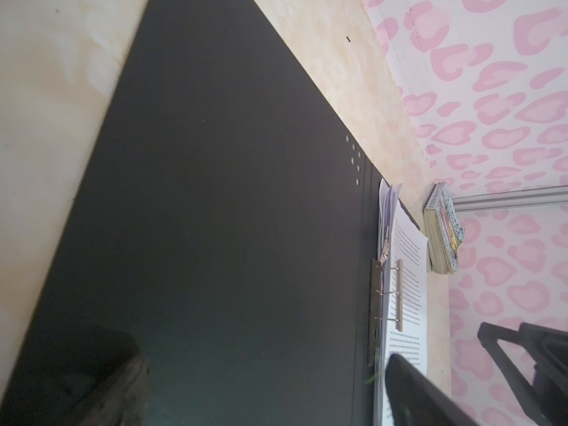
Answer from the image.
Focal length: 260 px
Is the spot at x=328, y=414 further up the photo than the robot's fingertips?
No.

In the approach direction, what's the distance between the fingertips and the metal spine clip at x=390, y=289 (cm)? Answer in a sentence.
Along the gripper's pointing direction, the metal spine clip at x=390, y=289 lies ahead of the fingertips by 17.2 cm.

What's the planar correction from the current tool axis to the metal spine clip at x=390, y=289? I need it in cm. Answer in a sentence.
The alignment correction needed for the metal spine clip at x=390, y=289 in the gripper's own frame is 14.9 cm to the right and 11.3 cm down.

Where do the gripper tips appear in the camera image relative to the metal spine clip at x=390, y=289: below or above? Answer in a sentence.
The gripper tips appear below the metal spine clip at x=390, y=289 in the camera image.

